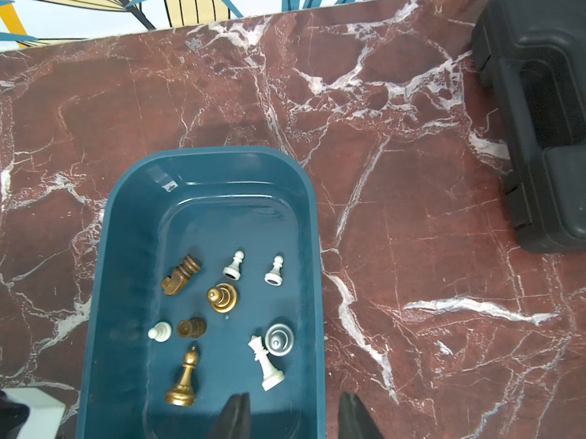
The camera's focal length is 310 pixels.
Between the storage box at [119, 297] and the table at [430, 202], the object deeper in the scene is the table.
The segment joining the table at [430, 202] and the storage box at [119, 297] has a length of 0.287 metres.
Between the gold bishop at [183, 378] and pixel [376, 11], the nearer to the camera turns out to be the gold bishop at [183, 378].
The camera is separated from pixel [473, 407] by 0.250 metres.
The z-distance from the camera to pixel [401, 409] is 0.252 metres.
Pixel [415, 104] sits 0.330 metres from the camera.
